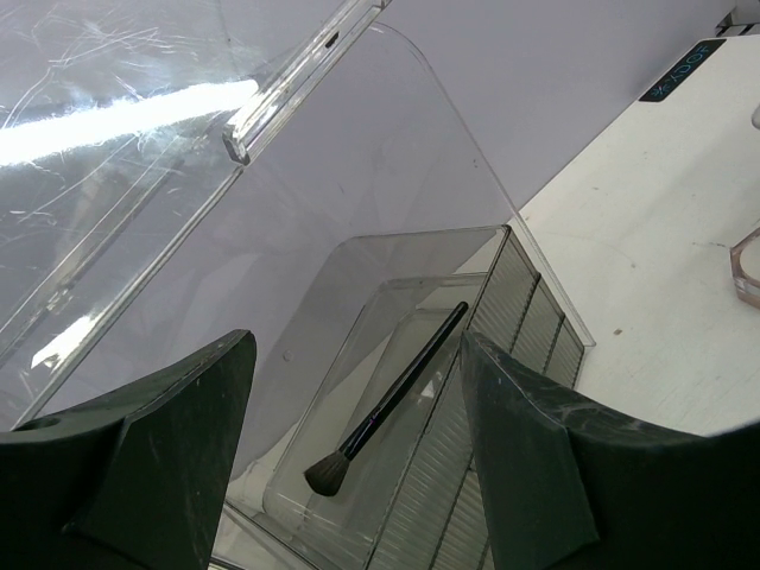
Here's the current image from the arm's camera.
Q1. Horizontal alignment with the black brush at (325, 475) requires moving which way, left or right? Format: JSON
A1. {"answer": "left"}

